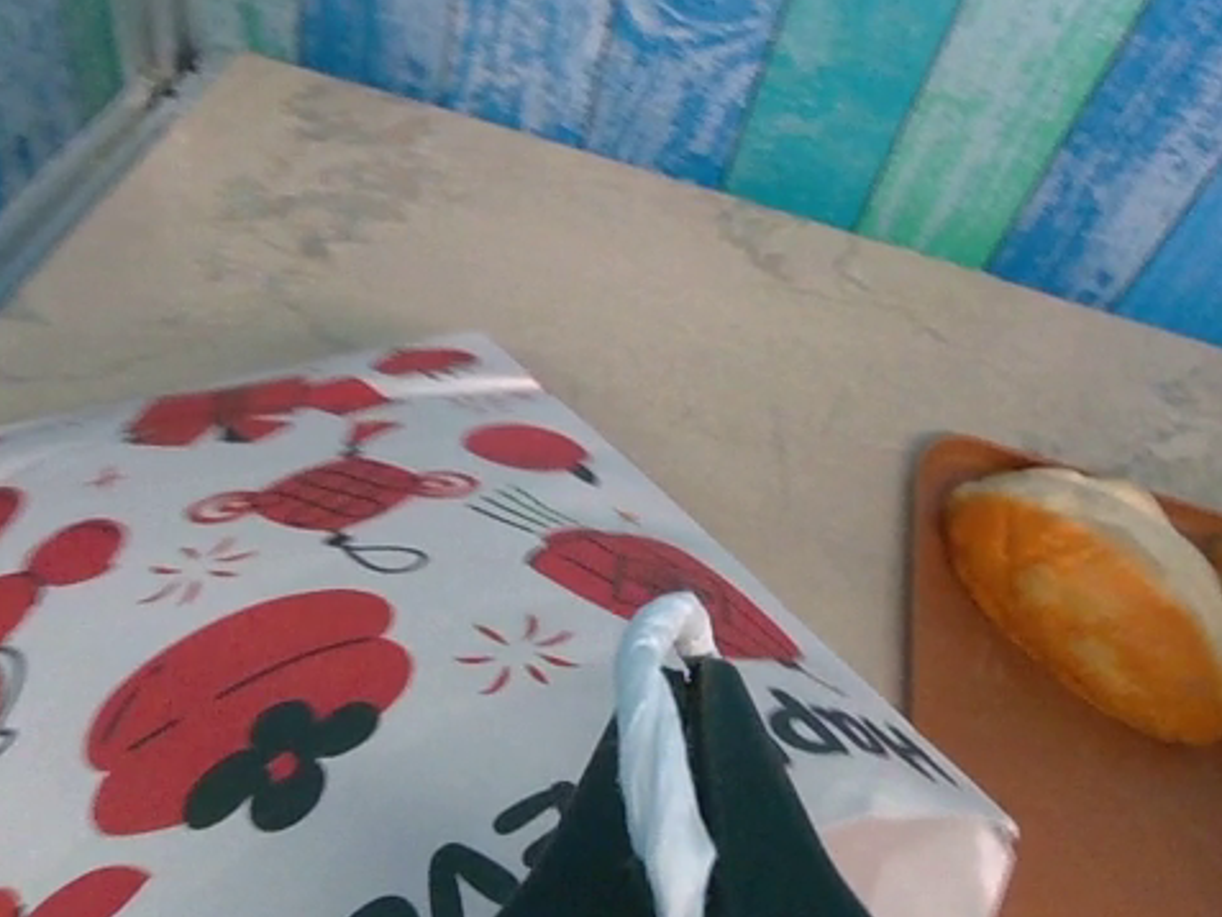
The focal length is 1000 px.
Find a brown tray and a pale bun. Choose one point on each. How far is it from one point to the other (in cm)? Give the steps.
Brown tray: at (1166, 861), depth ≈ 40.9 cm
Pale bun: at (1074, 562), depth ≈ 43.4 cm
Difference across the image ≈ 12.3 cm
Depth difference = 43.4 - 40.9 = 2.5 cm
Straight-line distance = sqrt(difference across the image^2 + depth difference^2) = sqrt(12.3^2 + 2.5^2) = 12.6 cm
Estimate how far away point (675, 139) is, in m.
0.647
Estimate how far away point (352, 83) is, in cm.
62.7
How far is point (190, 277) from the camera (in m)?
0.489
